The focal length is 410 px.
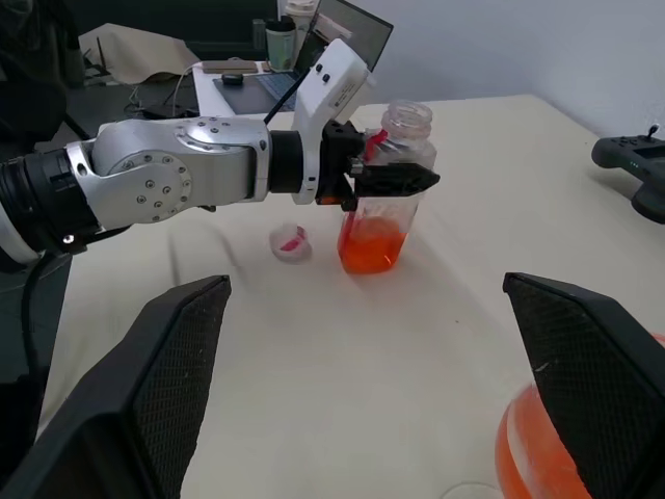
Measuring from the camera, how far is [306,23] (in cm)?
110.5

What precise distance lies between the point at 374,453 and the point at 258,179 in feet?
0.69

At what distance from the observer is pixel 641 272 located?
17.13 inches

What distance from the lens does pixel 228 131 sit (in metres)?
0.29

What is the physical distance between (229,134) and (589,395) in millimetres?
267

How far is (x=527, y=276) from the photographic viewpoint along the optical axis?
0.10 m

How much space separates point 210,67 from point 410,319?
1.03 metres

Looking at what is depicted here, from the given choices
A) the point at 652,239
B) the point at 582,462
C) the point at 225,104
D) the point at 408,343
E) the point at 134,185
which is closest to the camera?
the point at 582,462

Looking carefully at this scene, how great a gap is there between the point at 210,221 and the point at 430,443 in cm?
30.0

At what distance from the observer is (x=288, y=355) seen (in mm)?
327

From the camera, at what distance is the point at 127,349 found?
0.216 feet

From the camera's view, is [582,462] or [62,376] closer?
[582,462]

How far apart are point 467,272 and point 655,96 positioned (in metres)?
0.46

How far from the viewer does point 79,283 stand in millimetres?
365

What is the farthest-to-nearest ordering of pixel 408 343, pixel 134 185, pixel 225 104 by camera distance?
pixel 225 104 > pixel 408 343 > pixel 134 185

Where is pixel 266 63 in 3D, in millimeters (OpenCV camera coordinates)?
(-177, -548, 1187)

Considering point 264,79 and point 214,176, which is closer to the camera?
point 214,176

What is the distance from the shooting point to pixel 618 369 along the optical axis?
65 millimetres

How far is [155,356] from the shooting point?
6.4 cm

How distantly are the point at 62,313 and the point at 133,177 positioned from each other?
16.2 centimetres

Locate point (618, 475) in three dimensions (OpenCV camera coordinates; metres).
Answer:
(0.047, 0.036, 0.065)

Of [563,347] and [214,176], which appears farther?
[214,176]

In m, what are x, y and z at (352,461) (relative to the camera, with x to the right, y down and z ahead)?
(0.017, 0.140, 0.271)
